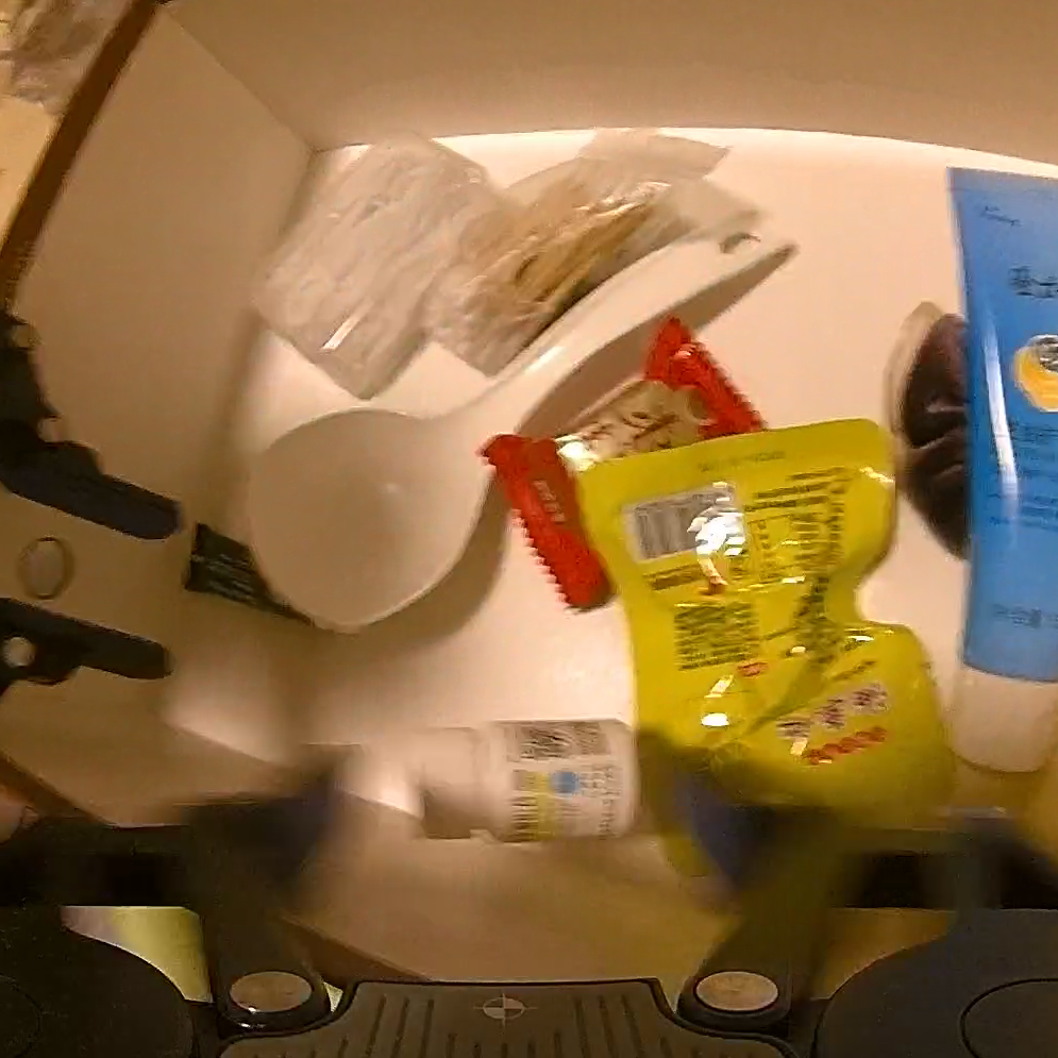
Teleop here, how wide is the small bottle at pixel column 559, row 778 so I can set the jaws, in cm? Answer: 2.2 centimeters.
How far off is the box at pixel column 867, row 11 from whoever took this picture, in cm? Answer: 15.7 centimeters.
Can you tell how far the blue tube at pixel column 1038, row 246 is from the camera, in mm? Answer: 141 millimeters.
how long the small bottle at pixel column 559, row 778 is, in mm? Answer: 40 millimeters.
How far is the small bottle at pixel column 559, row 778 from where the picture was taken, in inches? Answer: 5.4 inches.
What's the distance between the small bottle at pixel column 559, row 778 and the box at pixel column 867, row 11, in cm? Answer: 20.7 centimeters.
